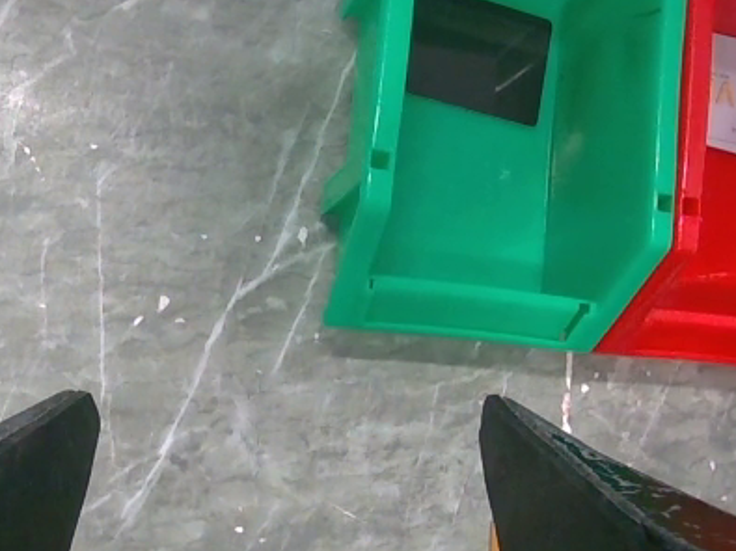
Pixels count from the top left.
Does this frame include the dark flat rectangle? Yes or no?
yes
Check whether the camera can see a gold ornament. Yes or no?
no
